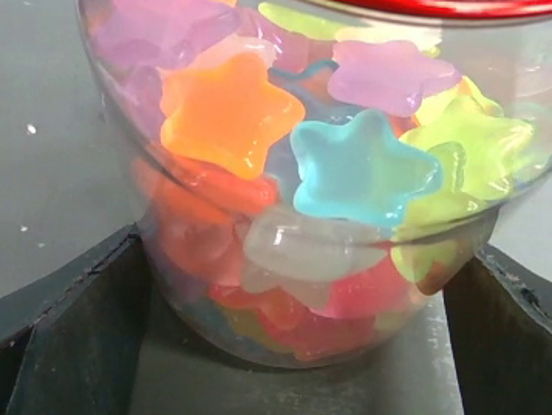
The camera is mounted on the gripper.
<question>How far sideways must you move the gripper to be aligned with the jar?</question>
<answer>right by 3 mm</answer>
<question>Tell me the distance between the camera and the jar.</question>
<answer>about 81 mm</answer>
